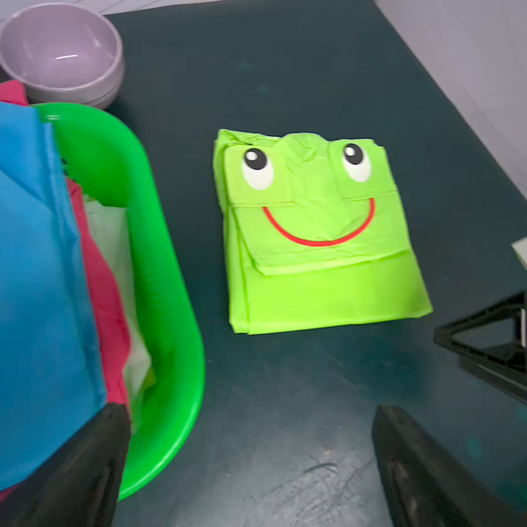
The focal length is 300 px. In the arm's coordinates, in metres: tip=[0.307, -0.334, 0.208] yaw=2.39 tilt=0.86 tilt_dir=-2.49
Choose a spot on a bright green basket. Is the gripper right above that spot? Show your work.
Bright green basket: pixel (164, 282)
Where the gripper would land: (214, 398)
Offset right in the image ≈ -0.045 m
Offset up in the image ≈ 0.073 m
Image right, in the arm's axes = (cos(yaw), sin(yaw)) = (cos(2.39), sin(2.39)) = (-0.731, 0.683)
Image up, in the arm's axes = (-sin(yaw), cos(yaw)) = (-0.683, -0.731)
Move = offset right · image right + offset up · image up = -0.045 · (-0.731, 0.683) + 0.073 · (-0.683, -0.731) = (-0.017, -0.084) m
Goal = tip + move = (0.307, -0.334) + (-0.017, -0.084) = (0.290, -0.418) m
Distance to move = √((-0.017)² + (-0.084)²) = 0.086 m
Lined up (within 0.02 m)? 0.086 ≥ 0.02, so no
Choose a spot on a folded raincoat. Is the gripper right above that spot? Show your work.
Folded raincoat: pixel (319, 237)
Where the gripper would land: (214, 398)
Offset right in the image ≈ 0.106 m
Offset up in the image ≈ 0.152 m
Image right, in the arm's axes = (cos(yaw), sin(yaw)) = (cos(2.39), sin(2.39)) = (-0.731, 0.683)
Image up, in the arm's axes = (-sin(yaw), cos(yaw)) = (-0.683, -0.731)
Move = offset right · image right + offset up · image up = 0.106 · (-0.731, 0.683) + 0.152 · (-0.683, -0.731) = (-0.181, -0.039) m
Goal = tip + move = (0.307, -0.334) + (-0.181, -0.039) = (0.126, -0.373) m
Distance to move = √((-0.181)² + (-0.039)²) = 0.185 m
Lined up (within 0.02 m)? 0.185 ≥ 0.02, so no
